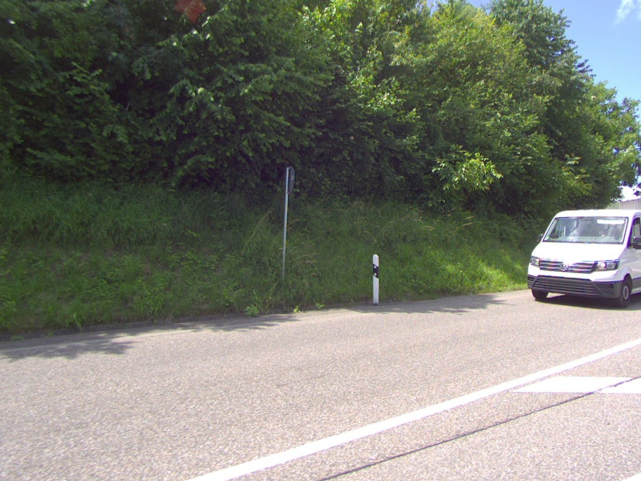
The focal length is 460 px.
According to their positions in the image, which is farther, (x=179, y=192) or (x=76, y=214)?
(x=179, y=192)

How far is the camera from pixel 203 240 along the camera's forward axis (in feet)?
32.9

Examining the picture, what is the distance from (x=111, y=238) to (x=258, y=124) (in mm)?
4132

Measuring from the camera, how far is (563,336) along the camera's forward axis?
7.30m

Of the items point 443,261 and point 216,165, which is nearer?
point 216,165

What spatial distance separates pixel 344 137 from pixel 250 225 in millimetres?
4849

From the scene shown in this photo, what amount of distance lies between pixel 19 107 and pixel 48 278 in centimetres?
325

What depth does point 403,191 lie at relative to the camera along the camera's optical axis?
16.8 meters

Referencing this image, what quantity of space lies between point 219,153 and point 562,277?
892 cm

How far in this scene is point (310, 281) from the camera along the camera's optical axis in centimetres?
1028

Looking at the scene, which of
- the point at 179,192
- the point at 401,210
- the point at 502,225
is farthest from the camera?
the point at 502,225

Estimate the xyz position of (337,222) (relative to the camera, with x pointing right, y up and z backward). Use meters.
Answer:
(0.47, 0.49, -12.67)

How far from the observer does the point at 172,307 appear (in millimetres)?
8028

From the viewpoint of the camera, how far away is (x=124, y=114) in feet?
31.7

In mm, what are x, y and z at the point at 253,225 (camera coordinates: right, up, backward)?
(-1572, 339, -10638)

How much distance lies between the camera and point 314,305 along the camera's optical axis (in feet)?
30.8

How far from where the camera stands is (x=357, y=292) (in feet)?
35.6

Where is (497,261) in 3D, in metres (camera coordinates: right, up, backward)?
(6.07, -0.70, -16.10)

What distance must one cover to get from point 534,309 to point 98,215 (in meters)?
9.06

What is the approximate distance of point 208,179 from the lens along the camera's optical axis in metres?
12.2

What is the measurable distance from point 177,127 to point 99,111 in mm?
2111

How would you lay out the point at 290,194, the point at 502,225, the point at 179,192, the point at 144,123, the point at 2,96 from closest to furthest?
the point at 2,96, the point at 144,123, the point at 179,192, the point at 290,194, the point at 502,225

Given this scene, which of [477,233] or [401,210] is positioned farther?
[477,233]
